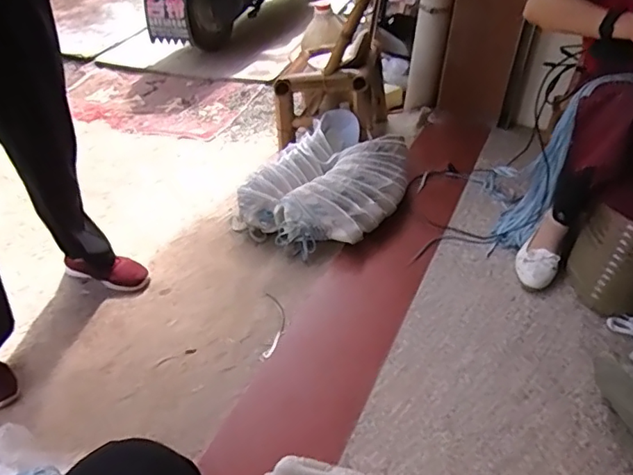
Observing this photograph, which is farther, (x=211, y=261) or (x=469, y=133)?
(x=469, y=133)

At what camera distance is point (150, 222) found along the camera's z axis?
1.612 meters

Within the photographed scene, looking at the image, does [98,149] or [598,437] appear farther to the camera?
[98,149]

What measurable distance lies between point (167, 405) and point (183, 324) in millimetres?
204

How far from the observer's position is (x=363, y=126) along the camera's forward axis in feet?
5.178

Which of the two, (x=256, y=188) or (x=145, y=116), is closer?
(x=256, y=188)

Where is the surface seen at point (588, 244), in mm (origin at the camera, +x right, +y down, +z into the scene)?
(595, 15, 1184)

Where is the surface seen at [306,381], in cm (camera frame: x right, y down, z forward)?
(-2.0, 27.9, 106.1)

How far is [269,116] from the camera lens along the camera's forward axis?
6.805ft

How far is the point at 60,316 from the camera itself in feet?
4.219

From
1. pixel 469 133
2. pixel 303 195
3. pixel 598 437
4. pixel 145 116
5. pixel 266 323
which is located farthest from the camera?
pixel 145 116

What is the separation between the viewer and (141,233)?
1565mm

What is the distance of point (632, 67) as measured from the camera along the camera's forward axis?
1147 millimetres

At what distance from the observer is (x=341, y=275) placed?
1279 millimetres

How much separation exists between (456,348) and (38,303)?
3.287ft

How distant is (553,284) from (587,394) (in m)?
0.281

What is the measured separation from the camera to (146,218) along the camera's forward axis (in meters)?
1.633

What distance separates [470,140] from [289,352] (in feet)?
3.254

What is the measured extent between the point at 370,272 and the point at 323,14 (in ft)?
3.339

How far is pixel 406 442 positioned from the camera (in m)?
0.962

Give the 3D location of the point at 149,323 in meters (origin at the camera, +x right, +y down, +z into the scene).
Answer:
(-0.378, 0.194, 1.240)

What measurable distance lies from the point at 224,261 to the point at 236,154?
0.612m

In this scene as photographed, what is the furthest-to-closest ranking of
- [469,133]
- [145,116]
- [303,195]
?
[145,116] > [469,133] > [303,195]
